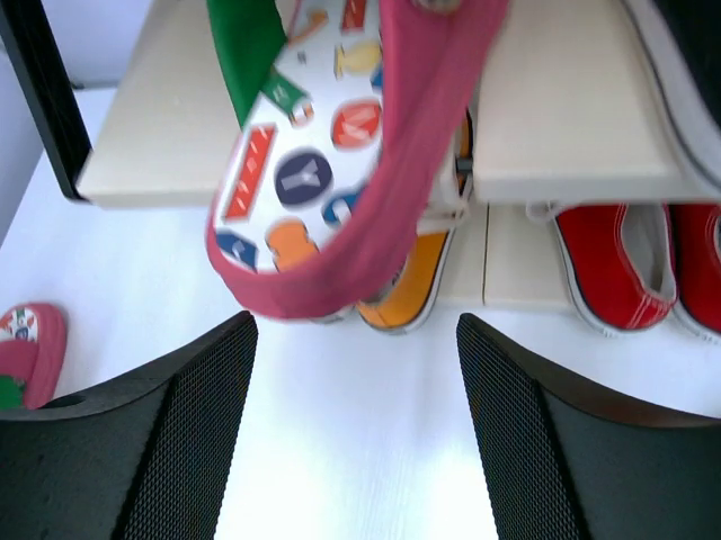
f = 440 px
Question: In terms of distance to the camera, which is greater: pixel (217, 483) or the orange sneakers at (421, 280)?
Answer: the orange sneakers at (421, 280)

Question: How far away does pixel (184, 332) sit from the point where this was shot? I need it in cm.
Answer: 49.1 centimetres

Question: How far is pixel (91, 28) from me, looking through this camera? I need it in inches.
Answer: 23.3 inches

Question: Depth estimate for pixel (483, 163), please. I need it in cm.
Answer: 19.4 centimetres

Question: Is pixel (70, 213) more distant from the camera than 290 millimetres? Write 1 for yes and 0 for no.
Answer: 1

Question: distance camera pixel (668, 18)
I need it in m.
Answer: 0.160 metres

